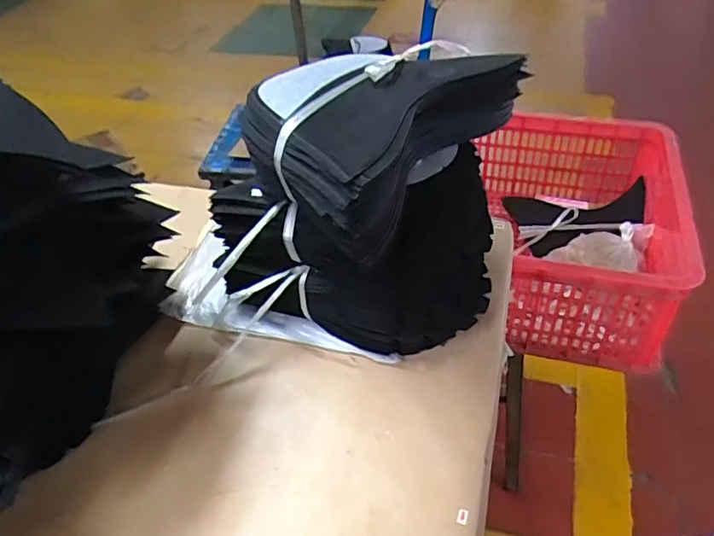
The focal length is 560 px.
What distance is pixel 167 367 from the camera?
578mm

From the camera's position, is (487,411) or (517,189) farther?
(517,189)

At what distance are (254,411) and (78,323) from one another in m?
0.184

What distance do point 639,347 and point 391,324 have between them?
439 millimetres

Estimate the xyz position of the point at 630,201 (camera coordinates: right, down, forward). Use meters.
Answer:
(0.517, -0.126, 1.065)

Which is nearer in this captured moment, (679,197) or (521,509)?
(679,197)

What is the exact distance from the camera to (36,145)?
358 millimetres

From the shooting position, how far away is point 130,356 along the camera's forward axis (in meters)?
0.579

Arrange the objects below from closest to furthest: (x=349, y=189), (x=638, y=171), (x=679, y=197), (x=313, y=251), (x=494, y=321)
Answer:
(x=349, y=189) → (x=313, y=251) → (x=494, y=321) → (x=679, y=197) → (x=638, y=171)

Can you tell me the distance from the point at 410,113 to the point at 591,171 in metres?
0.744

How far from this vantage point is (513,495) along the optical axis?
120.1 cm

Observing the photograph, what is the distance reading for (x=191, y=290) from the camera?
0.638 meters

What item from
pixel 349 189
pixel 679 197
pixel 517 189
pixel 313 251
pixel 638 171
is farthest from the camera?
pixel 517 189

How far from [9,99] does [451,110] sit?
0.329 metres

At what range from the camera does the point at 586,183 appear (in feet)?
3.563

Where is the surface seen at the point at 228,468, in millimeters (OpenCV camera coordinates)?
(-112, 173, 489)

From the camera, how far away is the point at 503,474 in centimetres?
123.2

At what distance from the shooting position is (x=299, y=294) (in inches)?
22.39

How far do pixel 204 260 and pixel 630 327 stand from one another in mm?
569

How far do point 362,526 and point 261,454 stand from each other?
0.109 meters

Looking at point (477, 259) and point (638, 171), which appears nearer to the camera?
point (477, 259)

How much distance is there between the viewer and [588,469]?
127.0cm

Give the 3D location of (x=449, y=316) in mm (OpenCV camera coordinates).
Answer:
(88, 46, 536)
